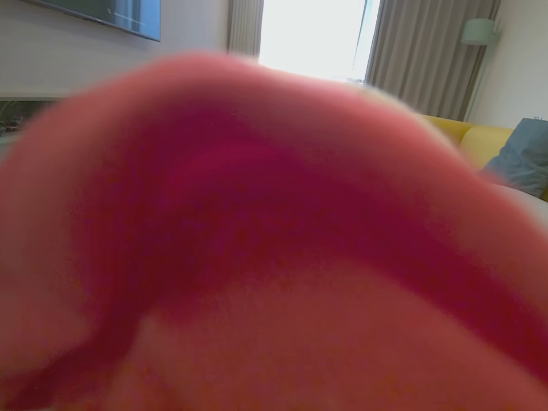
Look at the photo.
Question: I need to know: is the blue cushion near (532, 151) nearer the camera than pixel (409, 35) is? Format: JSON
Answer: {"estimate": true}

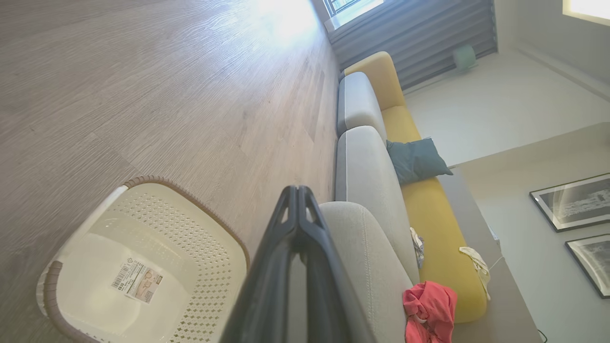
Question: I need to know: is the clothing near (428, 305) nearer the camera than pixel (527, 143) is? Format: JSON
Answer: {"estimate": true}

